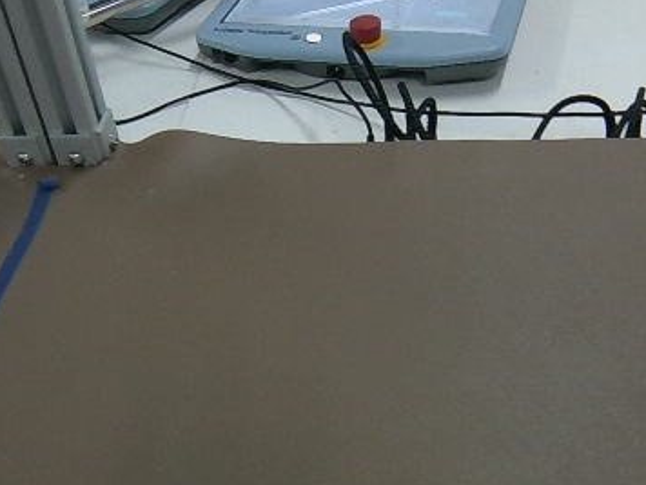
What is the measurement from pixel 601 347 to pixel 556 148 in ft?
0.530

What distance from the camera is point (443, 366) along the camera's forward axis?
15.46 inches

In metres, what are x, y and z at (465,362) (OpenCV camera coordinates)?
(0.067, 0.057, 0.394)

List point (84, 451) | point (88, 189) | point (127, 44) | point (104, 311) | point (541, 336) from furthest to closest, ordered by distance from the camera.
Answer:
point (127, 44) → point (88, 189) → point (104, 311) → point (541, 336) → point (84, 451)

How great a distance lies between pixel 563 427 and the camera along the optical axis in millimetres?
362

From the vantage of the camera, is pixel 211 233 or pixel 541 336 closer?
pixel 541 336

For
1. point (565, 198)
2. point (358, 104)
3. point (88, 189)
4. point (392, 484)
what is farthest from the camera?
point (358, 104)

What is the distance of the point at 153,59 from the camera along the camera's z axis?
862mm

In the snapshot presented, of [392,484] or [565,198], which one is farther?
[565,198]

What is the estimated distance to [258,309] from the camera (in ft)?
1.411

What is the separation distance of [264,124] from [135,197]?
264 mm

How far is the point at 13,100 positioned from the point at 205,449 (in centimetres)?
26.1

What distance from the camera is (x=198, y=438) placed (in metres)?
0.371

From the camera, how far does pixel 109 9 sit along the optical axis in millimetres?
847

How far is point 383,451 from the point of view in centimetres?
35.9

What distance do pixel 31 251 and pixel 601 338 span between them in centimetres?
31.2

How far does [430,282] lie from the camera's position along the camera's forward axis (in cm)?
43.6

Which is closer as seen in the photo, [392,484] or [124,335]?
[392,484]

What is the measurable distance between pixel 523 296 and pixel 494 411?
7.5 centimetres

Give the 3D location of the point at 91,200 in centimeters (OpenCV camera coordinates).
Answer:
(-14.0, -2.5, 50.8)

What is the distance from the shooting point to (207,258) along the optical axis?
463mm

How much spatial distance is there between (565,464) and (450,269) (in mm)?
127

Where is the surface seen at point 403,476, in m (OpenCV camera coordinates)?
(0.034, 0.099, 0.349)
